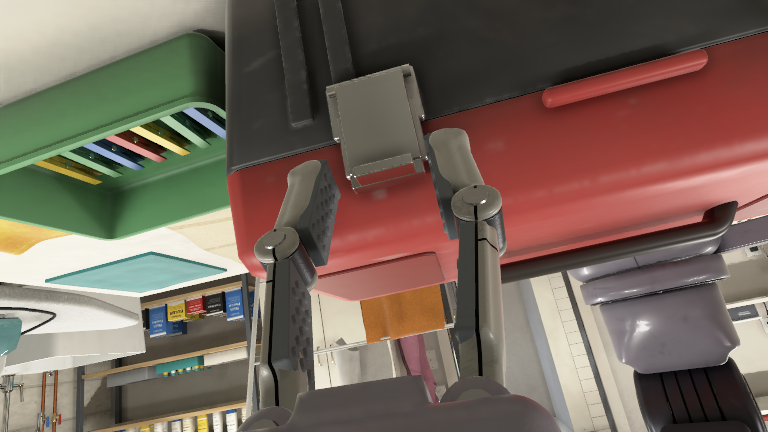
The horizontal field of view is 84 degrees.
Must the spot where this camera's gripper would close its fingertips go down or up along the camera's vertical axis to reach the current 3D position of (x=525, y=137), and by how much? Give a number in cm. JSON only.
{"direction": "up", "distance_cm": 2.9}

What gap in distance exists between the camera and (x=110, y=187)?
46.6 centimetres

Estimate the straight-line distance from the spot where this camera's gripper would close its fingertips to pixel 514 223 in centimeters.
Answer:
10.0

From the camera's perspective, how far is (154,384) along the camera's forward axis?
3.052m

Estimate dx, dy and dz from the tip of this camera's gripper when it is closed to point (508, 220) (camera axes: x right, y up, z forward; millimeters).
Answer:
(59, -9, 69)

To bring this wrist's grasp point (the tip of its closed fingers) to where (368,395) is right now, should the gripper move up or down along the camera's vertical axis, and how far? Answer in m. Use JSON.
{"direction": "down", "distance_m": 0.034}

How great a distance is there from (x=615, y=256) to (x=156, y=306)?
10.392 feet

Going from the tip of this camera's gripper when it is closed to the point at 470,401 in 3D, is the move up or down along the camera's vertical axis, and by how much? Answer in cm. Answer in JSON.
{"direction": "down", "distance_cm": 3.2}

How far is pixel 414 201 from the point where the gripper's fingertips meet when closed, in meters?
0.070

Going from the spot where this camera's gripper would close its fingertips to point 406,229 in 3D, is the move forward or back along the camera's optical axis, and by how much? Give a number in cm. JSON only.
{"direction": "forward", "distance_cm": 6.9}

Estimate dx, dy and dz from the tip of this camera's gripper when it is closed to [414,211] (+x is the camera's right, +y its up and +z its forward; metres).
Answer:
(0.015, -0.005, 0.068)

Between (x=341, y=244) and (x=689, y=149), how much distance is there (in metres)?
0.158

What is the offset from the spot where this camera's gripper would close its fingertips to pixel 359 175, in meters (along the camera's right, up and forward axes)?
(-0.009, 0.010, 0.051)

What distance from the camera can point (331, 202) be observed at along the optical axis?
0.135 metres

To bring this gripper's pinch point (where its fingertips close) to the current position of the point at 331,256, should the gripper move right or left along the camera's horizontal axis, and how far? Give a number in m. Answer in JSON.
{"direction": "left", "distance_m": 0.024}

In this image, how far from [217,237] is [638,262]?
584 millimetres

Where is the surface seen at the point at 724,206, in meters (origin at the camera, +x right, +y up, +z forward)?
(0.206, 0.006, 0.258)

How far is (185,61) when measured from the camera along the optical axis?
0.275 meters

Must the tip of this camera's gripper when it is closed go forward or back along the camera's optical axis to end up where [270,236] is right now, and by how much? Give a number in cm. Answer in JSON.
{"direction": "back", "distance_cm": 1.9}

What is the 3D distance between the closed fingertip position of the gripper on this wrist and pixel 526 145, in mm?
96
